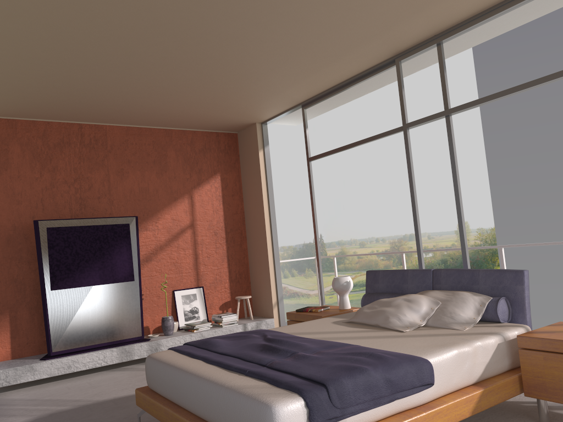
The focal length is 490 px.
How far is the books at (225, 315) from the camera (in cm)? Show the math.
Edges: (212, 316), (236, 313)
Physical size ≈ 34.6 cm
Size in pixels = √((236 - 212)² + (316 - 313)²) = 24 px
Depth = focal length · physical size / size in pixels = 490 · 34.6 / 24 = 706.4 cm
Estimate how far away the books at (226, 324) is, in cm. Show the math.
Edges: (211, 325), (238, 323)
Physical size ≈ 37.3 cm
Size in pixels = √((238 - 211)² + (325 - 323)²) = 27 px
Depth = focal length · physical size / size in pixels = 490 · 37.3 / 27 = 676.9 cm
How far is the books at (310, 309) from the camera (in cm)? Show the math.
Edges: (295, 310), (329, 308)
Physical size ≈ 36.6 cm
Size in pixels = √((329 - 295)² + (310 - 308)²) = 34 px
Depth = focal length · physical size / size in pixels = 490 · 36.6 / 34 = 527.5 cm
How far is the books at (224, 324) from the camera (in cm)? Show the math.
Edges: (213, 324), (238, 323)
Physical size ≈ 34.7 cm
Size in pixels = √((238 - 213)² + (324 - 323)²) = 25 px
Depth = focal length · physical size / size in pixels = 490 · 34.7 / 25 = 680.1 cm
